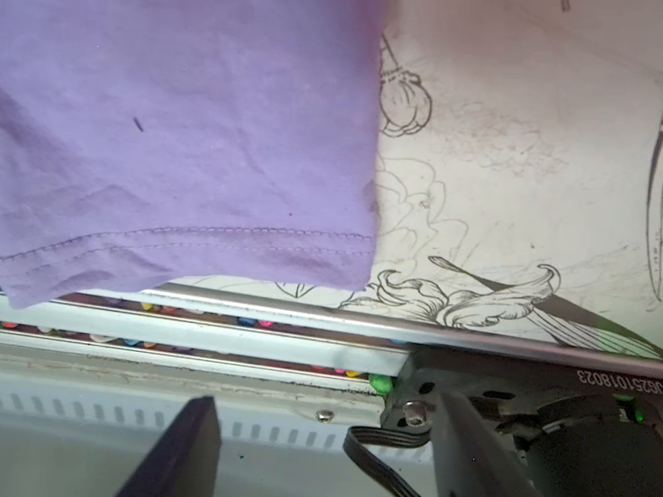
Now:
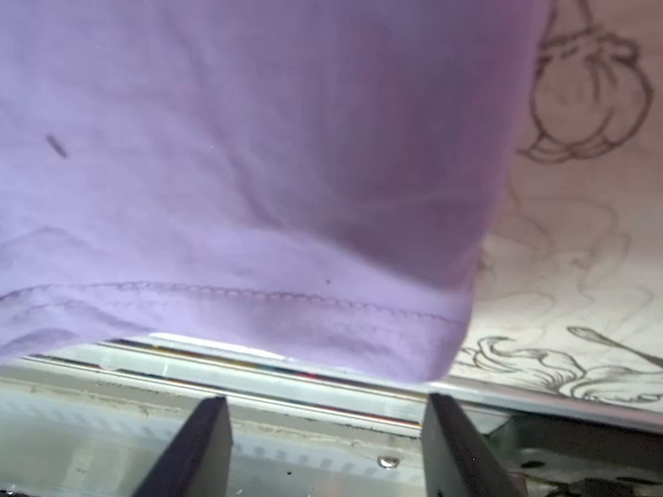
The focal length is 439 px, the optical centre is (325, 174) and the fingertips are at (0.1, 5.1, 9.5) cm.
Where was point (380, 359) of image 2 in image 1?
[324, 270]
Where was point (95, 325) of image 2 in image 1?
[129, 266]
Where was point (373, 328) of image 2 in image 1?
[319, 249]
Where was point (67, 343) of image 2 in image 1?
[106, 282]
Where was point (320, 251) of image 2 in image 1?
[285, 190]
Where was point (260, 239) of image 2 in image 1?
[250, 184]
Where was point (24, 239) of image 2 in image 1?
[96, 194]
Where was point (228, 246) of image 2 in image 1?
[230, 192]
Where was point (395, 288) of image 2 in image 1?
[331, 214]
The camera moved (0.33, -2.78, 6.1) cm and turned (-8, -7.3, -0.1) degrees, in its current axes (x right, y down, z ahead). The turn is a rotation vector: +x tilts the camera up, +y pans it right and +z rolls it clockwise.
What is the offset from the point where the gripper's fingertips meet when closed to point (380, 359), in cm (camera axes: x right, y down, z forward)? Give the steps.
Same point in image 1: (324, 270)
Lens distortion: small
With the camera's turn undone = (324, 270) rotated by (8, 7.3, 0.1) degrees = (380, 208)
Shift in y = 208 - 359 = -151 px
Pixels from centre = 208 - 174 = 34 px
Depth = (focal length * move down - pixels from centre * move ahead) / shift = (439 * (-2.78) - 34 * 6.1) / (-151) = (-1220.42 - 207.4) / (-151) = -1427.82 / (-151) = 9.5 cm
Right of the camera: about 1.2 cm
Down from the camera: about 3.7 cm
From the fingertips = (right, down, depth) - fingertips = (1.2, 3.7, 9.5) - (0.1, 5.1, 9.5) = (1.1, -1.4, 0.0) cm
Between the fingers? maybe
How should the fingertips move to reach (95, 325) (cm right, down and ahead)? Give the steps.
Same point in image 1: (129, 266)
Lens distortion: small
With the camera's turn undone = (129, 266) rotated by (8, 7.3, 0.1) degrees = (196, 200)
Shift in y = 200 - 325 = -125 px
Pixels from centre = 200 - 174 = 26 px
Depth = (focal length * move down - pixels from centre * move ahead) / shift = (439 * (-2.78) - 26 * 6.1) / (-125) = (-1220.42 - 158.6) / (-125) = -1379.02 / (-125) = 11.0 cm
Right of the camera: about -5.8 cm
Down from the camera: about 3.5 cm
From the fingertips = (right, down, depth) - fingertips = (-5.8, 3.5, 11.0) - (0.1, 5.1, 9.5) = (-5.9, -1.6, 1.5) cm
Between the fingers? no
